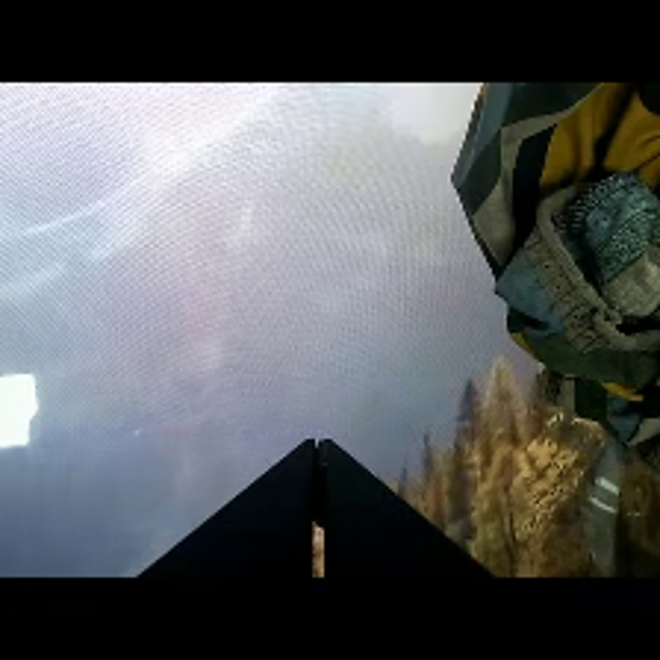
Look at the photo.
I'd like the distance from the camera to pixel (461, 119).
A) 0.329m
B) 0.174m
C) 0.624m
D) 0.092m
A) 0.329m
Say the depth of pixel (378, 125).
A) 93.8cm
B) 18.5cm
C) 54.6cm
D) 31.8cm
D) 31.8cm
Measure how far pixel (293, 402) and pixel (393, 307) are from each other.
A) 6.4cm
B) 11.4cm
A) 6.4cm
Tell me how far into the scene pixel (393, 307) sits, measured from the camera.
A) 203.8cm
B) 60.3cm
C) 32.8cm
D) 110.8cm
C) 32.8cm
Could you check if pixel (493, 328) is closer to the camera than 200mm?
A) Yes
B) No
B) No
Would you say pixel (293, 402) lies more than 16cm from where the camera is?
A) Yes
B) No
A) Yes
